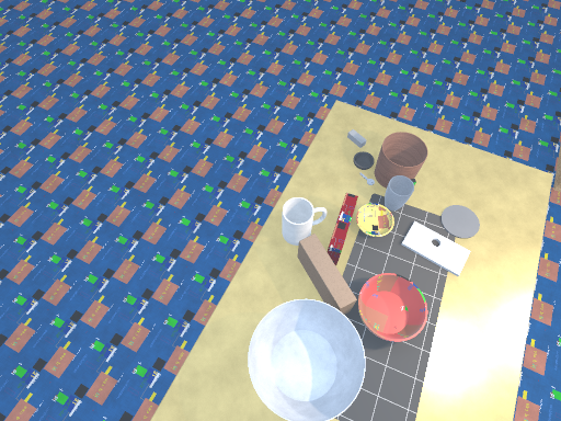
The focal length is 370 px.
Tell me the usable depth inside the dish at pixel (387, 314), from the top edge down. 4.9 cm
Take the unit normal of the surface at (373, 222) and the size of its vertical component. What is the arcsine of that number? 90 degrees
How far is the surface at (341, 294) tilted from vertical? 90 degrees
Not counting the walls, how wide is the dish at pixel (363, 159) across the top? 4.6 cm
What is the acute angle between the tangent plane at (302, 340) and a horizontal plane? 0 degrees
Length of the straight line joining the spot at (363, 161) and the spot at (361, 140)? 6.0 cm
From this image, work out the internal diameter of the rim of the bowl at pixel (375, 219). 8.3 cm
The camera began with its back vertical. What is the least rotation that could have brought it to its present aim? 60 degrees
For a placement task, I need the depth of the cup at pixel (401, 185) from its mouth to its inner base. 7.5 cm
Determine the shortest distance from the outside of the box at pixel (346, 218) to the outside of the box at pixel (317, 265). 1.1 cm
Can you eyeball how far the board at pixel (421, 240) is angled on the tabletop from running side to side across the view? 34 degrees
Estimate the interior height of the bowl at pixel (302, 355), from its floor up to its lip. 9.4 cm
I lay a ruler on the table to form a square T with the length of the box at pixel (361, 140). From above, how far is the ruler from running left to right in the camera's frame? 40 degrees
